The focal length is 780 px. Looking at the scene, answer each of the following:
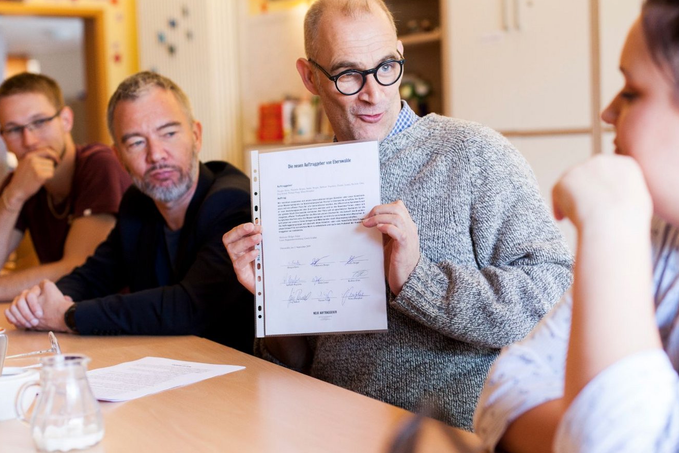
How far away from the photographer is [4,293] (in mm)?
2385

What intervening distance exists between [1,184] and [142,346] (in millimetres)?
1893

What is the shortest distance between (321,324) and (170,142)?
0.96 metres

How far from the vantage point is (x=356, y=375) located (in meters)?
1.58

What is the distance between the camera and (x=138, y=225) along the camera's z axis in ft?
7.32

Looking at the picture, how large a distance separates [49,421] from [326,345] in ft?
2.35

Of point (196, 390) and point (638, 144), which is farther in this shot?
point (196, 390)

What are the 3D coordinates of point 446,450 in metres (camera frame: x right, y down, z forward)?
(0.12, 0.26, 0.90)

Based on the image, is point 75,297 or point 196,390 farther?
point 75,297

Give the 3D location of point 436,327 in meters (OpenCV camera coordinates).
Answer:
(0.18, 0.18, 1.41)

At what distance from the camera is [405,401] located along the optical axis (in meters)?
1.53

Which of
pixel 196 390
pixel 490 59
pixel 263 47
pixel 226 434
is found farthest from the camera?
pixel 263 47

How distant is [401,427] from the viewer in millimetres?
417

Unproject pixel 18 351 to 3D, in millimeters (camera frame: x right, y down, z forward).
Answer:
(-683, 266, 1677)

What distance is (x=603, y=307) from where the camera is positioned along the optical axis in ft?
2.33

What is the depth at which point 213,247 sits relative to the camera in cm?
190

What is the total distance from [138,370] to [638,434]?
3.34 ft

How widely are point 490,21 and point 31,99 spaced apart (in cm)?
214

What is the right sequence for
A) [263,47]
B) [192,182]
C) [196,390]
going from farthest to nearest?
[263,47]
[192,182]
[196,390]

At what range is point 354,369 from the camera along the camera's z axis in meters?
1.58

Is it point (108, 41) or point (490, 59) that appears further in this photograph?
point (108, 41)

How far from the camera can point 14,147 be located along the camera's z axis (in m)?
3.07

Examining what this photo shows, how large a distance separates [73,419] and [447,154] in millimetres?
891
